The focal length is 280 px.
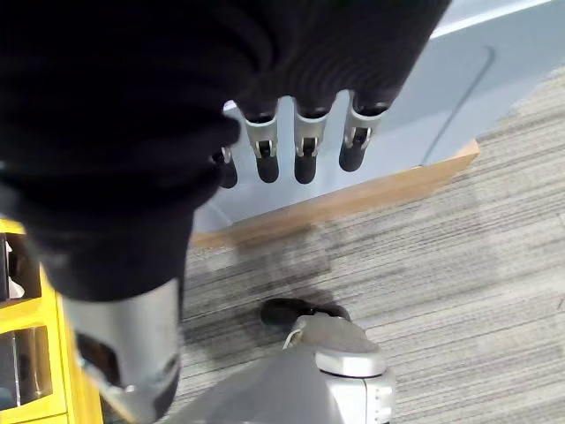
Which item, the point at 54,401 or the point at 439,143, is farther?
the point at 54,401

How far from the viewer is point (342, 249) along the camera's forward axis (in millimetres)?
602

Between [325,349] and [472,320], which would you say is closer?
[325,349]

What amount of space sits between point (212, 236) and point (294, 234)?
18.5 centimetres

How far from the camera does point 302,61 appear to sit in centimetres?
7.6

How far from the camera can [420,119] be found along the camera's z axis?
25.4 cm

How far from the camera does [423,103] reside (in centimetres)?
22.6

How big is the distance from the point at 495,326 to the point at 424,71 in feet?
1.853

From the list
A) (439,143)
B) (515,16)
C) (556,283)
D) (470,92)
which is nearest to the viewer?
(515,16)

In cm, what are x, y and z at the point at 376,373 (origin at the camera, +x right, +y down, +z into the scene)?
(9.1, 12.5, 23.7)

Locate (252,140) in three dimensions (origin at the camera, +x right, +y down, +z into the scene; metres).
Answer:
(-0.008, -0.044, 0.145)

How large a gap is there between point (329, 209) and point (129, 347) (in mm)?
501

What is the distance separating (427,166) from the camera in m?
0.414

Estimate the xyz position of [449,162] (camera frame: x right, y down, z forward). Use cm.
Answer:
(27.1, -9.3, 42.0)

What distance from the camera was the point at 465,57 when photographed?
0.583 ft

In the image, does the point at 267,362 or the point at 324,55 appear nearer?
the point at 324,55

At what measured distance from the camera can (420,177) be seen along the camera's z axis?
1.508 ft

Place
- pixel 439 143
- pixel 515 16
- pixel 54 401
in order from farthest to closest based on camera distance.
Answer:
pixel 54 401 > pixel 439 143 > pixel 515 16

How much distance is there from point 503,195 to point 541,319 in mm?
246

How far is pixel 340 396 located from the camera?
0.735 ft

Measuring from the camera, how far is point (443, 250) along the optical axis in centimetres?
57.1

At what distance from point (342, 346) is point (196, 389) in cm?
47.1

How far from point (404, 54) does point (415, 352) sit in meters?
0.607
